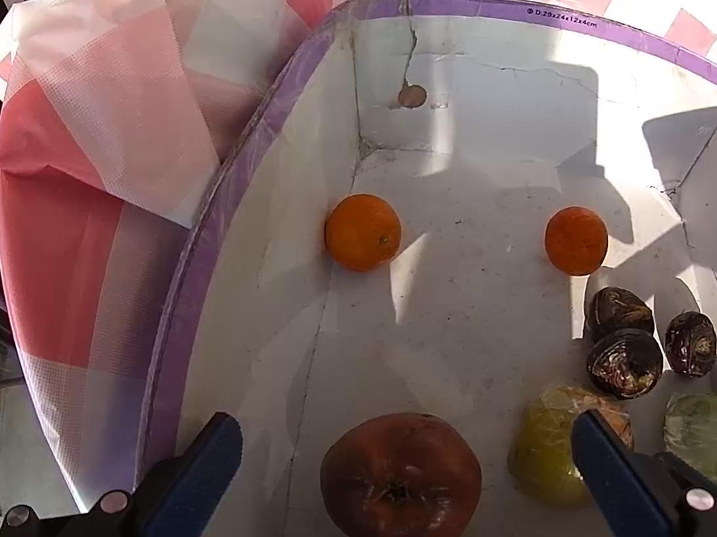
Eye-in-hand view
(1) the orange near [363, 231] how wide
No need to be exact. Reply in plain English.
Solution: The width of the orange near [363, 231] is 4 cm.
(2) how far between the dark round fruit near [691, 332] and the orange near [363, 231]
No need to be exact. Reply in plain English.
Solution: From the dark round fruit near [691, 332] to the orange near [363, 231] it is 19 cm.
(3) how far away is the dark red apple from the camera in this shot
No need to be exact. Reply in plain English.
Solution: Looking through the camera, the dark red apple is about 14 cm away.
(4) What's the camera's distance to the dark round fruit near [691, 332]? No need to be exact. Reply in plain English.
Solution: Along the camera's viewing axis, the dark round fruit near [691, 332] is 19 cm out.
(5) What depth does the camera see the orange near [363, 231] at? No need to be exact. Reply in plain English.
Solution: The depth of the orange near [363, 231] is 20 cm.
